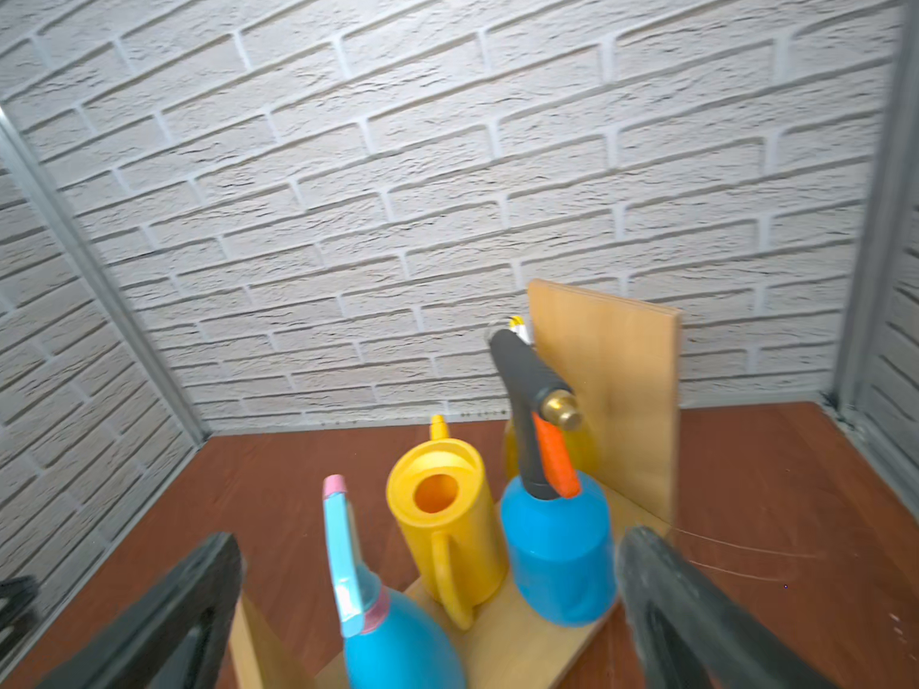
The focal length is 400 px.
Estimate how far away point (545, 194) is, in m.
0.561
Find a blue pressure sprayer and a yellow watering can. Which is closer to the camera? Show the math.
Blue pressure sprayer: at (399, 650), depth ≈ 27.0 cm
Yellow watering can: at (438, 496), depth ≈ 39.0 cm
Compare the depths: 27.0 < 39.0
Closer: blue pressure sprayer
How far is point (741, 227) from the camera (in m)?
0.526
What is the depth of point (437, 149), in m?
0.564
